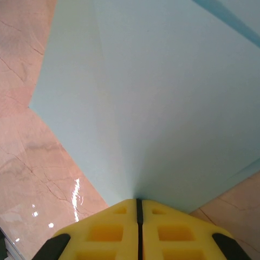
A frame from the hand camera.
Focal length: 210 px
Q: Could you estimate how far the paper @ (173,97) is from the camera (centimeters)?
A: Roughly 6.9 centimetres
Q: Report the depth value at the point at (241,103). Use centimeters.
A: Roughly 5.6 centimetres
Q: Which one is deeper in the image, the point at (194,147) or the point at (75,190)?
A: The point at (75,190)
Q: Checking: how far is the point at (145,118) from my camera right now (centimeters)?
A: Roughly 7.8 centimetres
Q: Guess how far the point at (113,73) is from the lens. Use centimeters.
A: Roughly 8.1 centimetres
